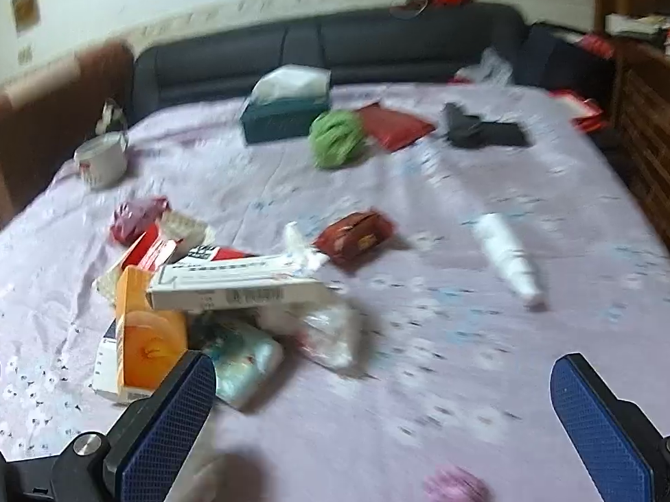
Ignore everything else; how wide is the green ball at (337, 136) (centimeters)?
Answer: roughly 7.5 cm
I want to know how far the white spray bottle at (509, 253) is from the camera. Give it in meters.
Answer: roughly 0.325 m
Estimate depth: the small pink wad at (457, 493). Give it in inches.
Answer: roughly 7.1 in
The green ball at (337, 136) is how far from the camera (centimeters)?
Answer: roughly 51.3 cm
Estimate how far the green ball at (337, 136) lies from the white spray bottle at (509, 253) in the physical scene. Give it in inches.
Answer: roughly 11.1 in
